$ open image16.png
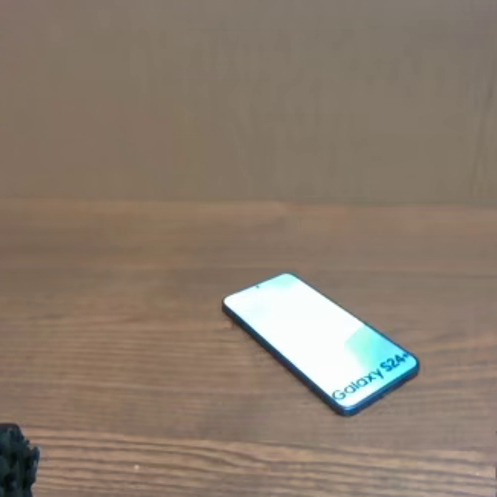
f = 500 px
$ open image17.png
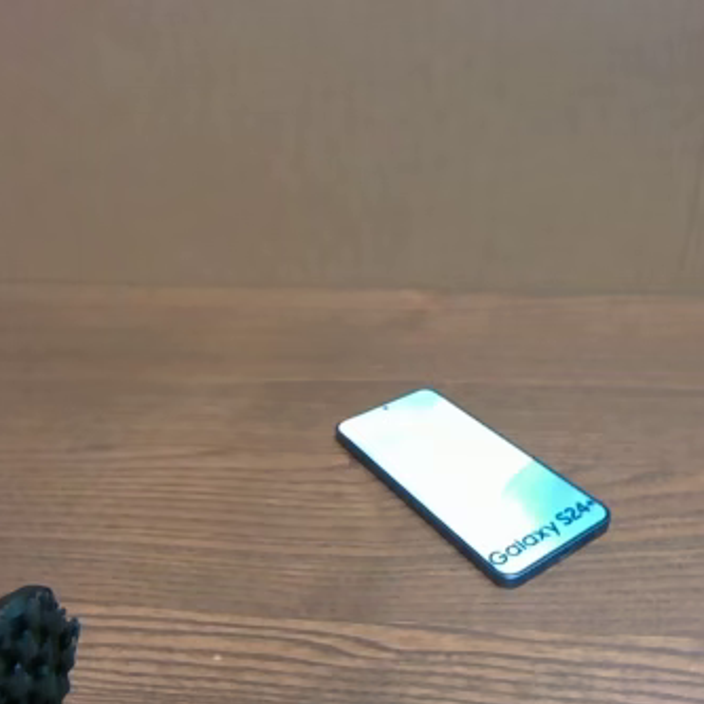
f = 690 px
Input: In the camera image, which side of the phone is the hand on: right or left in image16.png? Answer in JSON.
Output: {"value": "left"}
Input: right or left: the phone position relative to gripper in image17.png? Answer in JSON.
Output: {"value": "right"}
